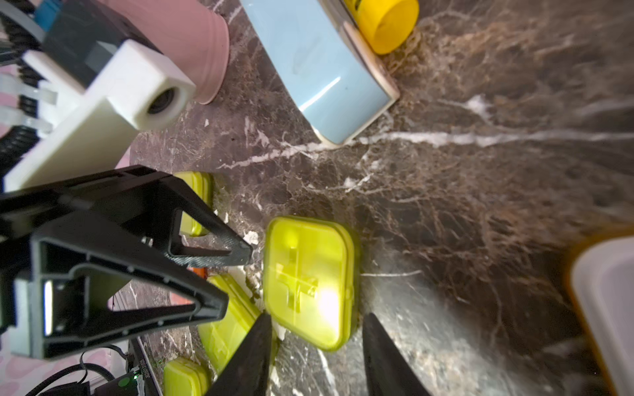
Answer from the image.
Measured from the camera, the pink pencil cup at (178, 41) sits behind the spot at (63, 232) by 0.107 metres.
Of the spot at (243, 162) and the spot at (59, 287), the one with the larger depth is the spot at (243, 162).
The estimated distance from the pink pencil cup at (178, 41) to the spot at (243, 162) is 0.113 metres.
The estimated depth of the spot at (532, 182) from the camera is 0.088 metres.
